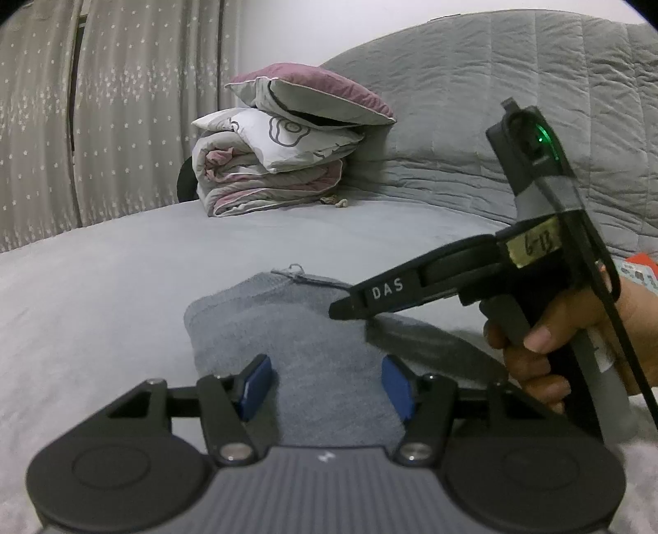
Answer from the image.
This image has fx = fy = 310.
What distance is the point at <207, 110> from the camera at? In centimeters, please. A rough figure will do. Spell it out.

one hundred ninety-four centimetres

Figure out whether the pillow at <312, 94> or the point at <399, 164> is nearer the camera.

the pillow at <312, 94>

What distance separates the grey quilted cover at <452, 102> from the camera? In centimeters, please. A rough figure will do. Spell it out.

sixty-eight centimetres

Say how far the grey quilted cover at <452, 102> is from the pillow at <312, 94>. In centimeters, please. A rough figure will do. Spell it out.

thirty-eight centimetres

I want to know how far the point at <181, 92> is from the camera. In centimeters, please. A rough figure will do. Spell it out.

one hundred seventy-nine centimetres

